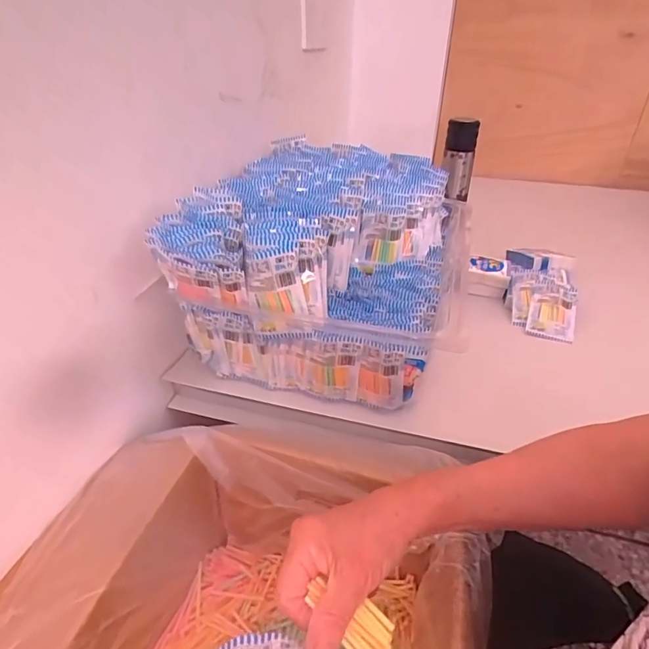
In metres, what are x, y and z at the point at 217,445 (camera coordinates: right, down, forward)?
(-0.109, 0.123, 0.455)

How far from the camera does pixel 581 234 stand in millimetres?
1341

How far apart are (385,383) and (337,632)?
0.823 ft

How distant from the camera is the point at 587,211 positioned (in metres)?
1.369

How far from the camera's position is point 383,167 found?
2.368ft

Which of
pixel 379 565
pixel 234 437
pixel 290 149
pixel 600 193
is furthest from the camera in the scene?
pixel 600 193

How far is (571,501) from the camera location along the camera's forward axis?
323mm

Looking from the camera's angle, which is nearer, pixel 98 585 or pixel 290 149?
pixel 98 585

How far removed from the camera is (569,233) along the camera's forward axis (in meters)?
1.367

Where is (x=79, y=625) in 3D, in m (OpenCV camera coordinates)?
(-0.172, 0.211, 0.316)

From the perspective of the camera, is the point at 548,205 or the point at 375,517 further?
the point at 548,205

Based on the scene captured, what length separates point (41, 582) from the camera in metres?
0.358

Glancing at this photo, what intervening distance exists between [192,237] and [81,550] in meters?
0.292

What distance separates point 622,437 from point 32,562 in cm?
49.1

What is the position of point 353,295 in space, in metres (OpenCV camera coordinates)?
(0.035, -0.035, 0.544)

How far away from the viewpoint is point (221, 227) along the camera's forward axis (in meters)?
0.456

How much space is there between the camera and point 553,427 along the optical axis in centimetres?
102.2

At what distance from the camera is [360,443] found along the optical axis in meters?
0.550

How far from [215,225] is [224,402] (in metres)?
0.248

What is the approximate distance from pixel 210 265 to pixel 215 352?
0.490 feet

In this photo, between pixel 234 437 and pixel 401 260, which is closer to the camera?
pixel 234 437

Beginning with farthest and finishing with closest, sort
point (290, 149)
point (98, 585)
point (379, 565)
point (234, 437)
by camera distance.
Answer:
point (290, 149) → point (234, 437) → point (98, 585) → point (379, 565)

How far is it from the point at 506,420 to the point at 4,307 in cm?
99.4
